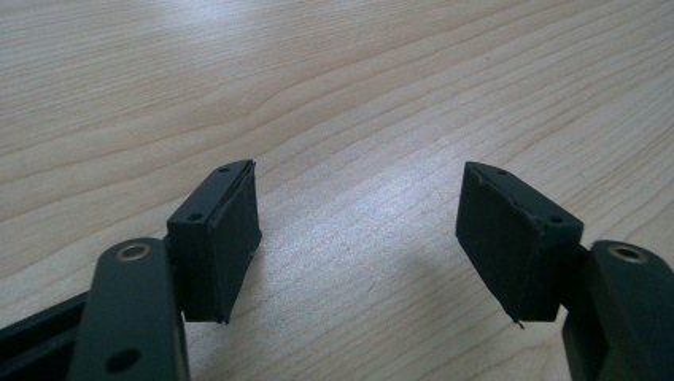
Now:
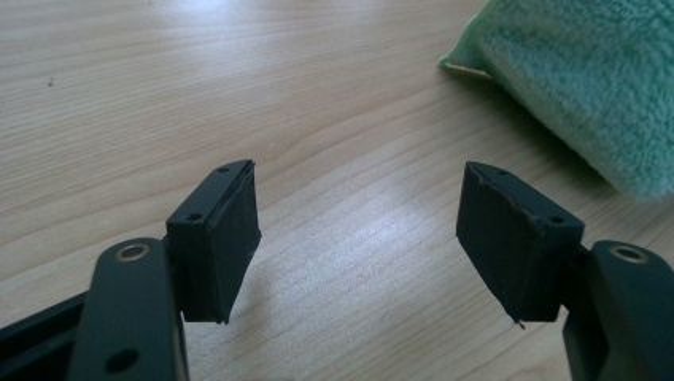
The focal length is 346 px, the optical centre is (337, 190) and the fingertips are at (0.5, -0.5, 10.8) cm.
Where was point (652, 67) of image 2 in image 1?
out of view
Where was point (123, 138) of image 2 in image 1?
[67, 92]
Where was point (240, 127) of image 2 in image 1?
[207, 80]
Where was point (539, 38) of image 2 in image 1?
out of view
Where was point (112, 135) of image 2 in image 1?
[54, 88]
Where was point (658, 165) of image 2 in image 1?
out of view
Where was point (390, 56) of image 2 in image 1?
[379, 3]
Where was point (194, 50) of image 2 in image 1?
out of view
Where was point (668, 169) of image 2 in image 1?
out of view
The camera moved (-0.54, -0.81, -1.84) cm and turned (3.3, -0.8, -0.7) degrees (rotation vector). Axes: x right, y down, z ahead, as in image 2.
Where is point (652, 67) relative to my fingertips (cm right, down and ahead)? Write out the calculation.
In image 1: out of view, so can't triangulate
Depth ≈ 13.2 cm
Right of the camera = (x − centre x) × depth ÷ focal length = (652 − 337) × 13.2 ÷ 346 = 12.0 cm
Down from the camera = (y − centre y) × depth ÷ focal length = (67 − 190) × 13.2 ÷ 346 = -4.7 cm
Offset = (right, down, depth) − fingertips = (12.0, -4.7, 13.2) − (0.5, -0.5, 10.8) = (11.5, -4.2, 2.4) cm
Between the fingers? no
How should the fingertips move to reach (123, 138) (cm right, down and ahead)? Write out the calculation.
In image 1: (67, 92)
Lens distortion: small
Without the rotation = (67, 92) rotated by (-3.3, 0.8, 0.7) degrees = (80, 111)
Disparity in x = 80 − 123 = -43 px
Pixels from centre = 80 − 337 = -257 px
Depth = (focal length × move right − pixels from centre × move ahead) ÷ disparity = (346 × (-0.54) − (-257) × (-1.84)) ÷ (-43) = (-186.84 − 472.88) ÷ (-43) = -659.72 ÷ (-43) = 15.3 cm
Right of the camera = (x − centre x) × depth ÷ focal length = (123 − 337) × 15.3 ÷ 346 = -9.5 cm
Down from the camera = (y − centre y) × depth ÷ focal length = (138 − 190) × 15.3 ÷ 346 = -2.3 cm
Offset = (right, down, depth) − fingertips = (-9.5, -2.3, 15.3) − (0.5, -0.5, 10.8) = (-10.0, -1.8, 4.5) cm
Between the fingers? no
